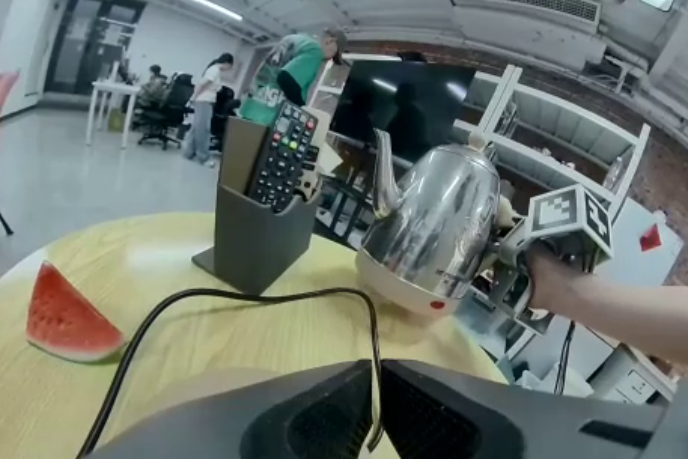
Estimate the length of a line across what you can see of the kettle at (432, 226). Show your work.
Physical size ≈ 13.7 cm
Edge pixels: (377, 218), (493, 236)
Apparent size = √((493 - 377)² + (236 - 218)²) = 117 px
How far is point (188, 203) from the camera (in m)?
1.655
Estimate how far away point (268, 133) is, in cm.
21.4
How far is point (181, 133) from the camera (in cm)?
277.1
